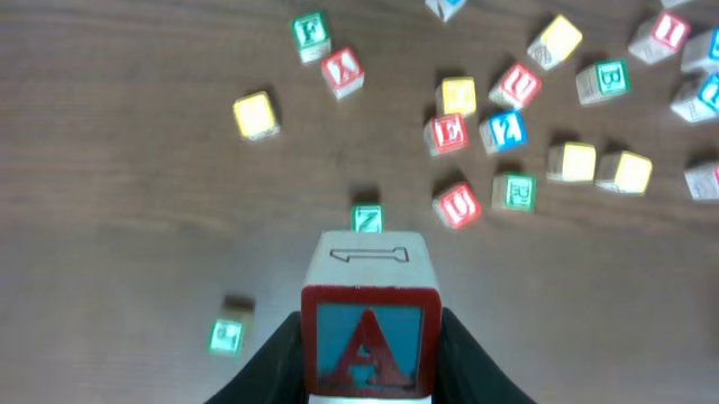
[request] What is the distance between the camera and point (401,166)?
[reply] 14.2 in
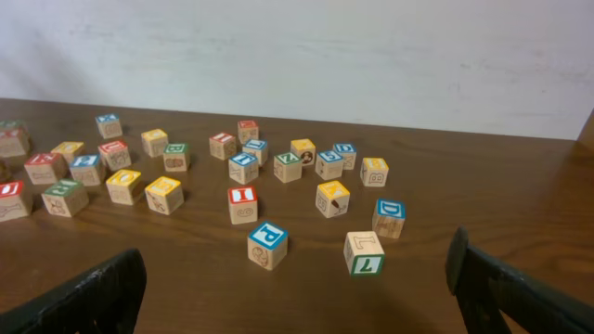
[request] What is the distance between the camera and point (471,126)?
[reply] 24.1 in
